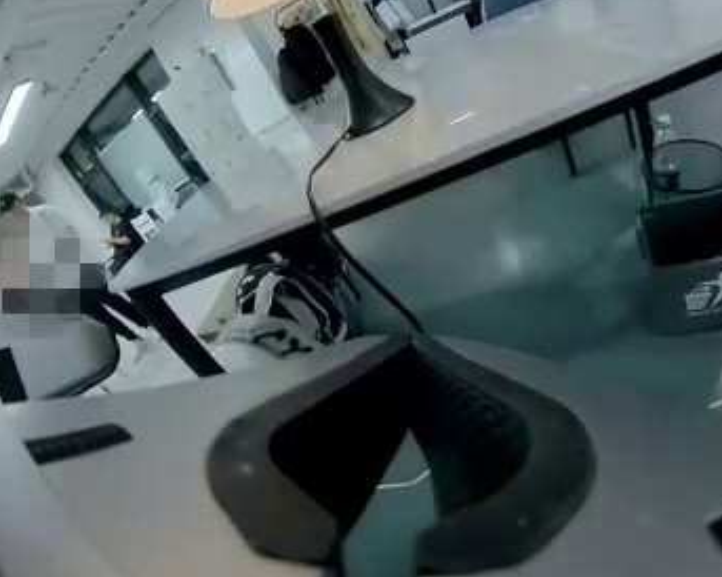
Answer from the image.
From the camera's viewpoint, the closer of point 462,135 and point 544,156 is point 462,135.
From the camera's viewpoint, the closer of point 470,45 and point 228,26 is point 470,45.
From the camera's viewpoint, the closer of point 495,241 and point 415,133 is point 415,133.
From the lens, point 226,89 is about two thousand seven hundred seventy-seven millimetres away.
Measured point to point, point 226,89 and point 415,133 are three thousand four hundred sixty-five millimetres apart.
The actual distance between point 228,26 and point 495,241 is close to three thousand two hundred thirteen millimetres.
